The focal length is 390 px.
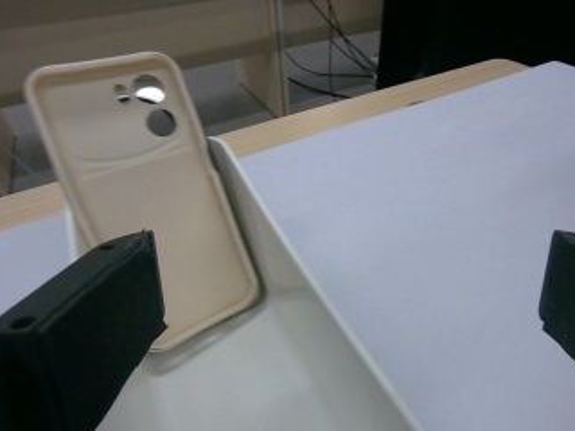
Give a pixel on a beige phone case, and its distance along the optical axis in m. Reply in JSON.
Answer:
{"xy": [146, 198], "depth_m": 0.250}

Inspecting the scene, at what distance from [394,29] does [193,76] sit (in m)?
1.344

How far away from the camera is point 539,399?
20.8 centimetres

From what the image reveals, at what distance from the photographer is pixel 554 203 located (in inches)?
12.93

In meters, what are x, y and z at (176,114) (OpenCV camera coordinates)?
(-0.070, -0.065, 0.256)

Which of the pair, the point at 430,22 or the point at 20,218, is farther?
the point at 430,22

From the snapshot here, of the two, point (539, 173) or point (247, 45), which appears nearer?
point (539, 173)

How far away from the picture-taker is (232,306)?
0.264 metres

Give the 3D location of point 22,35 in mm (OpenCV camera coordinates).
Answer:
(-865, -593, 1346)

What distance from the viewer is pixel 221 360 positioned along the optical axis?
24.4 cm

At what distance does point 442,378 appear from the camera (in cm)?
22.2

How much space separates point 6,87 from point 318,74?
145.5 centimetres

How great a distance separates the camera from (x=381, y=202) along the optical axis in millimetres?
348

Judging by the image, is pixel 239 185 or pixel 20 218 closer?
pixel 239 185

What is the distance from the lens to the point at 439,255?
29.3cm

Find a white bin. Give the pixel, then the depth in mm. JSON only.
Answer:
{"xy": [299, 270], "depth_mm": 176}

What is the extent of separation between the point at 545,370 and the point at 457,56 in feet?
4.697

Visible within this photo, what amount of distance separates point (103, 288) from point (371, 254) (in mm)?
250

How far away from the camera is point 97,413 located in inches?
2.78
